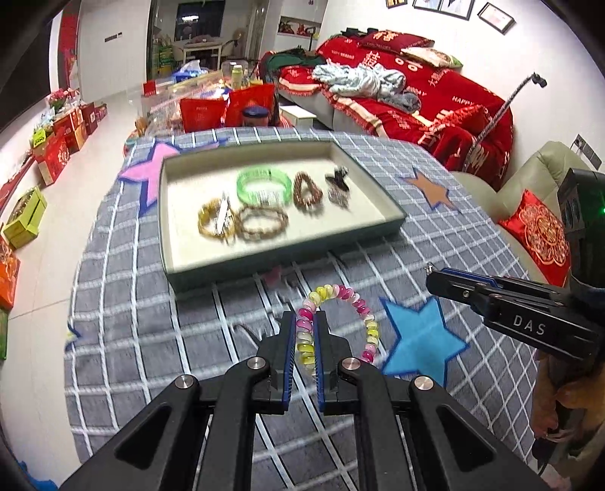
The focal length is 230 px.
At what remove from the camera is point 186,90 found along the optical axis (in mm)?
737

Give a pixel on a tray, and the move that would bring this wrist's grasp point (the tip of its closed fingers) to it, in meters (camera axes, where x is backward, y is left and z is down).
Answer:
(286,258), offset (-0.103, 0.018, -0.035)

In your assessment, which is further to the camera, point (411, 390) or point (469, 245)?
point (469, 245)

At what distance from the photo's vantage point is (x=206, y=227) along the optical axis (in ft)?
0.819

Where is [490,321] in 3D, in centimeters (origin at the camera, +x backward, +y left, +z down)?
(-9.6, -10.2, 3.5)

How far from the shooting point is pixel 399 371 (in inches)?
7.54

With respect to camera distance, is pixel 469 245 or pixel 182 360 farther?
pixel 469 245

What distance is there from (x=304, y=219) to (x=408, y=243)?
14.9 centimetres

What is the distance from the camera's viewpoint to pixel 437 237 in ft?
1.074

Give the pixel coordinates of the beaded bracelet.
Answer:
[363, 308]

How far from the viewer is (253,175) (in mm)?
313

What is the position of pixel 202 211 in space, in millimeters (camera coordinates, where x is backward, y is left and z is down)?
(-248, 120, -55)

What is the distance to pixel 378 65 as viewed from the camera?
1398 millimetres

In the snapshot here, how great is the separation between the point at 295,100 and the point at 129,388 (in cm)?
234.2

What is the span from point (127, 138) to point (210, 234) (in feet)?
3.035

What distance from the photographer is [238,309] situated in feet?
0.662

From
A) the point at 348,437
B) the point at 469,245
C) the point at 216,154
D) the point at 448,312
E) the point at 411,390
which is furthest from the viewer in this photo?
the point at 469,245

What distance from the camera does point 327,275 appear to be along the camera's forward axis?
0.245 meters

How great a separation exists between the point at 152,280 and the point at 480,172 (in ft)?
5.062
